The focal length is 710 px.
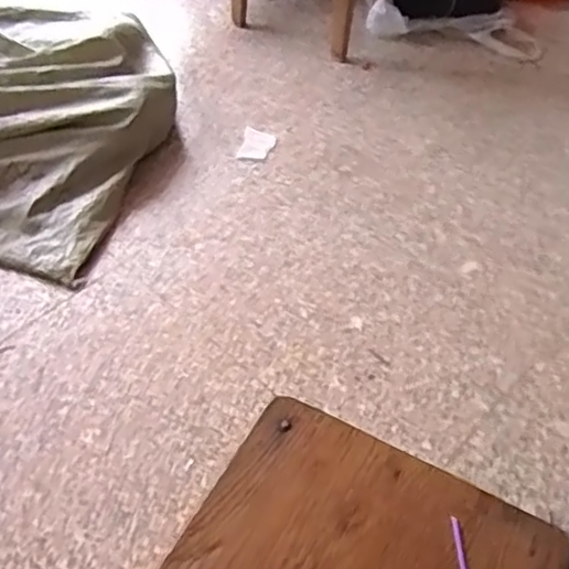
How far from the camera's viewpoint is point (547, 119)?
1.474 metres

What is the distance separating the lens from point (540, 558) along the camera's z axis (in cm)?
46.5

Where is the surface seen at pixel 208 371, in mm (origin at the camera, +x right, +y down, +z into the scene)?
(-112, 129, 1072)

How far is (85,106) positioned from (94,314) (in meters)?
0.406

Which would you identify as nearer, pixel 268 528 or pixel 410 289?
pixel 268 528

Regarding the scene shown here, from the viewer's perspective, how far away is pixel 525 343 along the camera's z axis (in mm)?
1111

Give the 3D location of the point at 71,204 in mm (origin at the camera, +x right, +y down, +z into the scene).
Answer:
(-368, -139, 1237)

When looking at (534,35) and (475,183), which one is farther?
(534,35)

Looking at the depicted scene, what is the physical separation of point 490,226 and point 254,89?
58.9cm

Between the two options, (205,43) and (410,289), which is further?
(205,43)

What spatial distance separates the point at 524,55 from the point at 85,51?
965 millimetres

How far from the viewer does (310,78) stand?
1.500 metres

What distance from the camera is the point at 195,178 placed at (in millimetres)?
1346

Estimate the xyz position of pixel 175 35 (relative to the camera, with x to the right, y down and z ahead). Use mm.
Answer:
(-257, -591, 1673)

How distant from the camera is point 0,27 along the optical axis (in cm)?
144.0

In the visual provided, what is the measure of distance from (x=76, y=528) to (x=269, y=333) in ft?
1.268

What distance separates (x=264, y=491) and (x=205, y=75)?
4.030 ft

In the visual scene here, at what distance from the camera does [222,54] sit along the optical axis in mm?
1597

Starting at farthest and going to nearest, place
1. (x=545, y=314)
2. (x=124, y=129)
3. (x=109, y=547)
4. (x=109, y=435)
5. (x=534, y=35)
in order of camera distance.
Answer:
(x=534, y=35) > (x=124, y=129) > (x=545, y=314) > (x=109, y=435) > (x=109, y=547)

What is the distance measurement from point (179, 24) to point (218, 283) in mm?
841

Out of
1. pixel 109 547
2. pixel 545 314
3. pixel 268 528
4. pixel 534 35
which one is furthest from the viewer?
pixel 534 35

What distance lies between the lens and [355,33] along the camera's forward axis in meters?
1.661

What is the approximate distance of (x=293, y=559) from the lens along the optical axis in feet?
1.527
